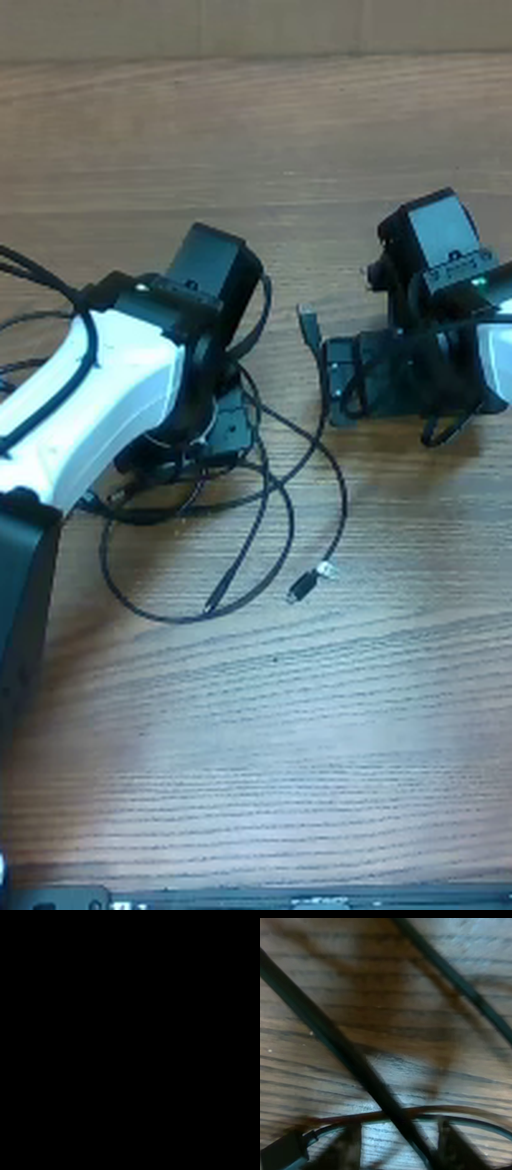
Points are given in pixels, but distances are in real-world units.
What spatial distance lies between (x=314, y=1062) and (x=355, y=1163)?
0.143 ft

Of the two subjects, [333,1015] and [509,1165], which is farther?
[509,1165]

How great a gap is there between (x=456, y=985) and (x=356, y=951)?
0.04 meters

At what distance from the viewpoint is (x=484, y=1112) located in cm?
10.8

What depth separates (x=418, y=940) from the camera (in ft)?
0.28

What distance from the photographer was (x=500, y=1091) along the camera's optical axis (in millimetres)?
104

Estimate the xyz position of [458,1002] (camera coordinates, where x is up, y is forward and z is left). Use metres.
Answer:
(0.016, 0.091, -0.028)

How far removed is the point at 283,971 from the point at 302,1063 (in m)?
0.04

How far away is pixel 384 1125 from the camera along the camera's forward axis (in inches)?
4.44

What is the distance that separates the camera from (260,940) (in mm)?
87

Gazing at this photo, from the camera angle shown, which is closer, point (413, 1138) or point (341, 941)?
point (341, 941)

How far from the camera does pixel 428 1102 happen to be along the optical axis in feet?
0.35

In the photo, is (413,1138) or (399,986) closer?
(399,986)

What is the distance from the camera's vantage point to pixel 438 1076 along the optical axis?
0.336 ft

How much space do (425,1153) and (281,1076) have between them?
7.6 cm

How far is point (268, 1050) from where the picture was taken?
102 mm

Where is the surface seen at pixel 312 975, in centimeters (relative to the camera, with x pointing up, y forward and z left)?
(2.5, 9.1, 2.7)

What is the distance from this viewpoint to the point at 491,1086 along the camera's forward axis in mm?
103

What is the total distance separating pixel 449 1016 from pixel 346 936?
0.05m

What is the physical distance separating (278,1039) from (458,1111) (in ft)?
0.27

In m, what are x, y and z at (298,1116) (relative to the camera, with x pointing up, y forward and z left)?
(-0.033, 0.113, 0.040)
